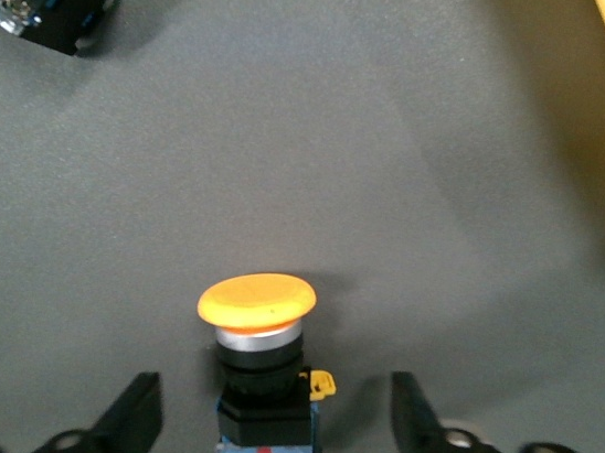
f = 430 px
Q: With the yellow-capped button at pixel <259, 381> as zero, what's the depth of pixel <1, 325>? Reply in plain English.
A: Around 30 mm, I think.
Q: What distance is pixel <128, 207> from the camera at? Reply in plain English.
A: Approximately 158 mm.
Q: Tell me the distance from the camera to pixel <288, 36>. Reply in plain English.
A: It's roughly 150 mm from the lens.
Q: So how far away from us is pixel <575, 263> in this picture? Reply in plain English.
A: Roughly 158 mm from the viewpoint.
Q: What's the distance from my viewpoint to pixel <166, 65>? Reply in plain English.
A: 152 mm from the camera.
